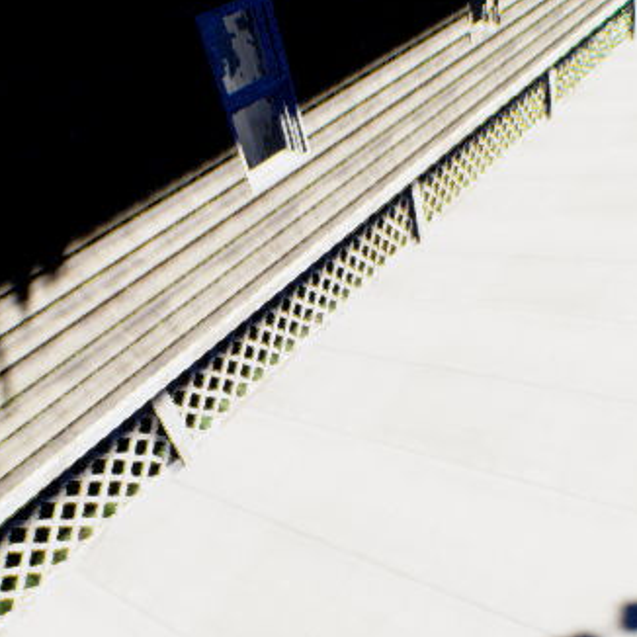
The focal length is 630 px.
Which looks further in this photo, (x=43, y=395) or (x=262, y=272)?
(x=262, y=272)

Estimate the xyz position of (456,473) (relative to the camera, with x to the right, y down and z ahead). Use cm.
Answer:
(121, 137, 532)

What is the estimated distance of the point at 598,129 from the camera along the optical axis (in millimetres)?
11601

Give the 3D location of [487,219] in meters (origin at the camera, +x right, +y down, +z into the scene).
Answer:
(2.49, -1.36, 9.66)

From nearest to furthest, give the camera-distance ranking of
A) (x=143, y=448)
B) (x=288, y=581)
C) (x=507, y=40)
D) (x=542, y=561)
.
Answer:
(x=542, y=561) < (x=288, y=581) < (x=143, y=448) < (x=507, y=40)

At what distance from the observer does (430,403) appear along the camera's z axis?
626 centimetres

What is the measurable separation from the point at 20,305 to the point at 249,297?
8.16ft

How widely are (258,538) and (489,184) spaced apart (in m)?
7.62

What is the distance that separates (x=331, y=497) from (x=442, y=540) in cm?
115

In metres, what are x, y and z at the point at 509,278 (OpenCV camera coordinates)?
(2.37, -0.44, 8.02)

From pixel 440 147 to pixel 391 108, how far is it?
1.23 metres

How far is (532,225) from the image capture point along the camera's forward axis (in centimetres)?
911

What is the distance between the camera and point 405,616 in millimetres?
4199

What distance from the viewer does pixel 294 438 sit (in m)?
6.33

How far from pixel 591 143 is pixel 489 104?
6.47ft

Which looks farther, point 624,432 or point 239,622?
point 624,432

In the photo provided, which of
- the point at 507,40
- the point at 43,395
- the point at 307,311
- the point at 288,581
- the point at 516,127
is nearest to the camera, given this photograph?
the point at 288,581

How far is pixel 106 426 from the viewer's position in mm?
5473

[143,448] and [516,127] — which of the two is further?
[516,127]

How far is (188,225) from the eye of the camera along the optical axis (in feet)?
20.3

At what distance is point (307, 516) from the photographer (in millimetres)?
5315

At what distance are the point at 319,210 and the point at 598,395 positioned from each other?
3.75 metres

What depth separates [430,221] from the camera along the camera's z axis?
988 centimetres
